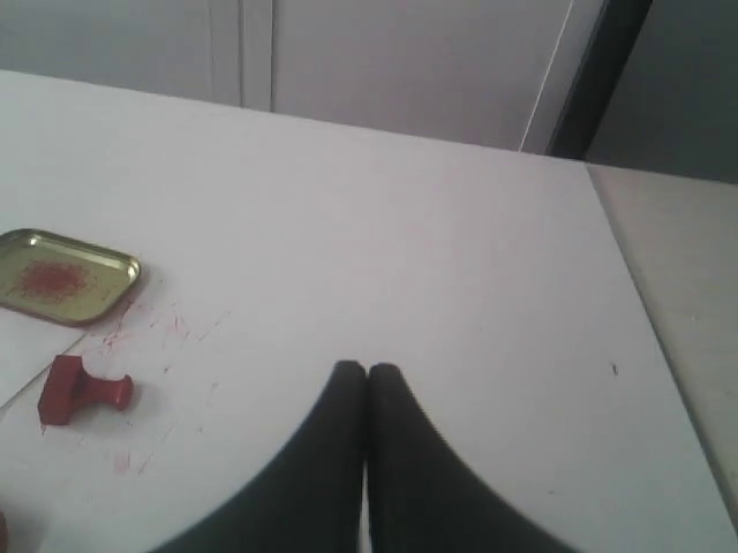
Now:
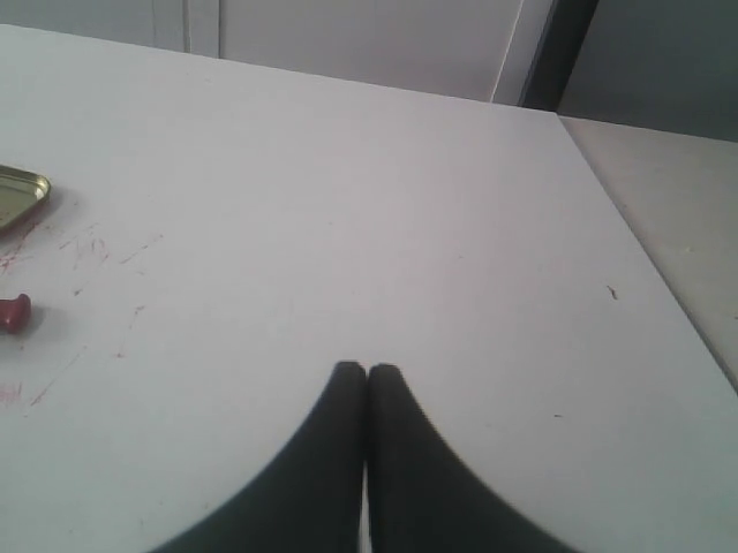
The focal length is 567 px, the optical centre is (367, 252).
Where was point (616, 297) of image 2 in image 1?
[616, 373]
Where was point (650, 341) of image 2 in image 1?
[643, 419]
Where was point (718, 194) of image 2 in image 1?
[734, 255]
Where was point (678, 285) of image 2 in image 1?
[678, 359]
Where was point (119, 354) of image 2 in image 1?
[201, 427]
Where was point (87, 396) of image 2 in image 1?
[178, 466]
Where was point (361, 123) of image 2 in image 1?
[400, 184]
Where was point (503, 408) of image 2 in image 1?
[506, 483]
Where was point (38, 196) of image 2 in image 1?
[131, 276]
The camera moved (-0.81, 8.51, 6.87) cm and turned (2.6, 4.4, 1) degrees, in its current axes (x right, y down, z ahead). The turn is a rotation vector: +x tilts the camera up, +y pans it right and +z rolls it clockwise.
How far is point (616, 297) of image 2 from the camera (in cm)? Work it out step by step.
Same point in image 1: (616, 373)
Lens distortion: small
Corrected for the turn = (616, 373) rotated by (-2.6, -4.4, -1) degrees = (570, 392)
Disparity in y = 392 - 297 = 95 px
Pixels from centre = 392 - 252 = 140 px
Depth = (focal length * move down - pixels from centre * move ahead) / disparity = (567 * 8.51 - 140 * 6.87) / 95 = (4825.17 - 961.8) / 95 = 3863.37 / 95 = 40.7 cm
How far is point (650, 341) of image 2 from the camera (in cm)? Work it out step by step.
Same point in image 1: (643, 419)
Lens distortion: small
Corrected for the turn = (643, 419) rotated by (-2.6, -4.4, -1) degrees = (597, 437)
Disparity in y = 437 - 341 = 96 px
Pixels from centre = 437 - 252 = 185 px
Depth = (focal length * move down - pixels from centre * move ahead) / disparity = (567 * 8.51 - 185 * 6.87) / 96 = (4825.17 - 1270.95) / 96 = 3554.22 / 96 = 37.0 cm
